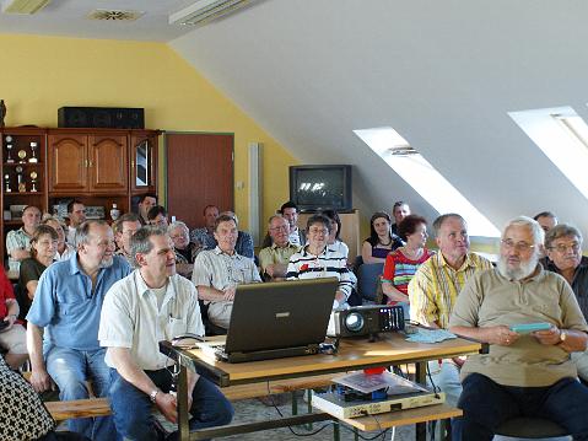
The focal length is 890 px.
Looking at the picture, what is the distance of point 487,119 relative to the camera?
294 inches

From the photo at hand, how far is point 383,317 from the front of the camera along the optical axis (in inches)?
139

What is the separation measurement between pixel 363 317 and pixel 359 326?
0.14 ft

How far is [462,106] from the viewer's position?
7.51m

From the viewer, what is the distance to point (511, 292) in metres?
4.07

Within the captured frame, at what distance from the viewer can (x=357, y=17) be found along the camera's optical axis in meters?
7.23

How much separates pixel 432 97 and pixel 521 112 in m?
0.86

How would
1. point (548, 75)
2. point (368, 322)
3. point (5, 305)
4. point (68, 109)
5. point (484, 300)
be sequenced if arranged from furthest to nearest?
1. point (68, 109)
2. point (548, 75)
3. point (5, 305)
4. point (484, 300)
5. point (368, 322)

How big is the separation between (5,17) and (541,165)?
5467 millimetres

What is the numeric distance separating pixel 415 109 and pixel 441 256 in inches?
145

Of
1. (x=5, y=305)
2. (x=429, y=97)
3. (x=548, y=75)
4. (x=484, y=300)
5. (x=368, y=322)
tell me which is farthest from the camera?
(x=429, y=97)

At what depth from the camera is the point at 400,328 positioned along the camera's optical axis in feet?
11.8

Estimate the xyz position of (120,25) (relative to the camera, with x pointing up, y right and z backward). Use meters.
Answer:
(2.09, -1.85, -9.44)

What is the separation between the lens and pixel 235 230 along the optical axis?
5938 millimetres

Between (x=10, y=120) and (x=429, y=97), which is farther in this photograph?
(x=10, y=120)

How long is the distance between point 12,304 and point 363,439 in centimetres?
225

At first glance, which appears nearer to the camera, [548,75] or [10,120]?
[548,75]

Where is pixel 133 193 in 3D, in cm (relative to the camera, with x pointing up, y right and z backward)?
(30, -180, -986)

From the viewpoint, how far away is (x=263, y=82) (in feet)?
32.0

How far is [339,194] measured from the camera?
9928 mm

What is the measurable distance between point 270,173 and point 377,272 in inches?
182

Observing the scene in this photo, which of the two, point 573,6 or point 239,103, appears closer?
point 573,6

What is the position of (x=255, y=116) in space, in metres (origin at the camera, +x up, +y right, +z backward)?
(1.29, -0.47, -10.90)
